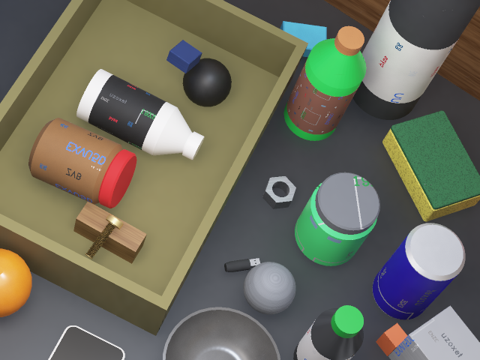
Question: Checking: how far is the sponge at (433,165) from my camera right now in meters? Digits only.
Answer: 1.38

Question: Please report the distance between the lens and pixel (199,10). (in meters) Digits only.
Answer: 1.40

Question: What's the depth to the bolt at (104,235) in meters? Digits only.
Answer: 1.25

